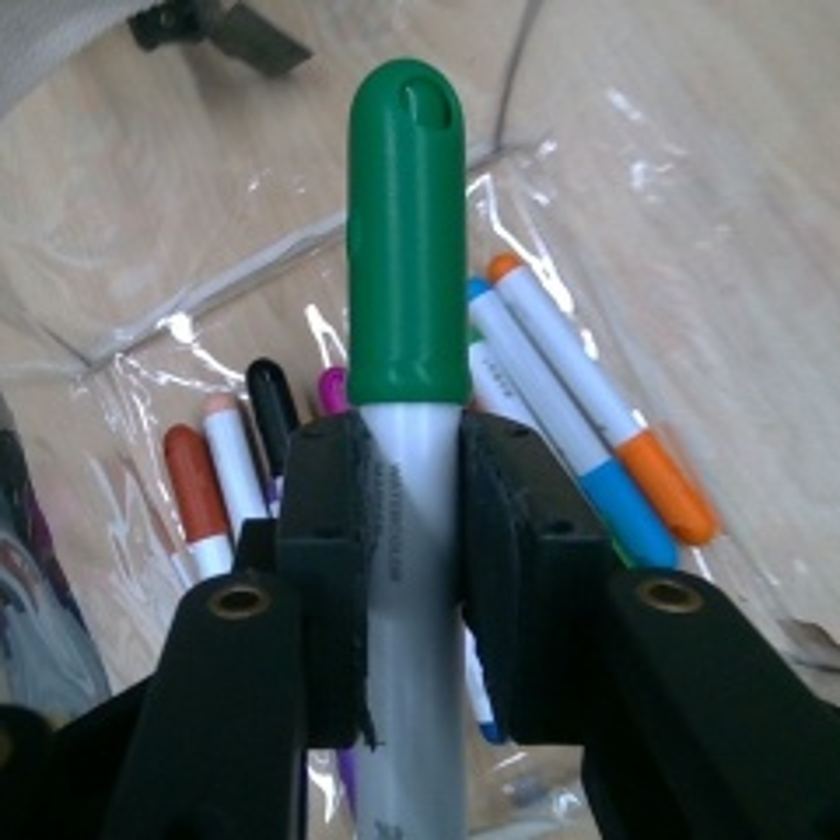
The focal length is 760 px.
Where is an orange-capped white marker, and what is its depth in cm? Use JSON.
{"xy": [673, 495], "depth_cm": 28.0}
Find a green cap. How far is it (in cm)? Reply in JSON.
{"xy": [411, 218], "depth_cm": 10.8}
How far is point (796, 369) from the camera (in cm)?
30.0
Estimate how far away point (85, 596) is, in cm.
30.3
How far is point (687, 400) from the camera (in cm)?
30.1
